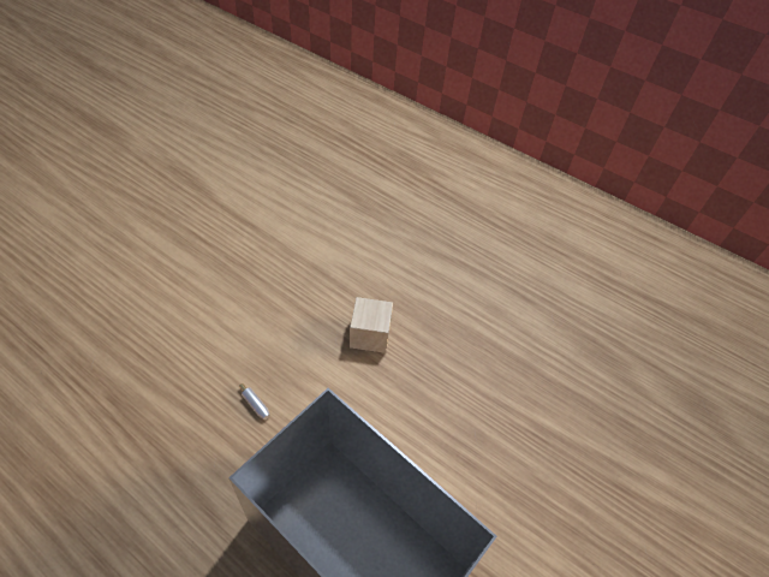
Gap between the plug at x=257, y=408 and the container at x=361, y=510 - 62 mm
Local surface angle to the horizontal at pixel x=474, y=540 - 90 deg
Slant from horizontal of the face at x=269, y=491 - 89 deg
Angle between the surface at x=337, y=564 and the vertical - 90 deg
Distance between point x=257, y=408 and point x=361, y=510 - 147 mm
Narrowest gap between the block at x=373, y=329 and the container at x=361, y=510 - 112 mm
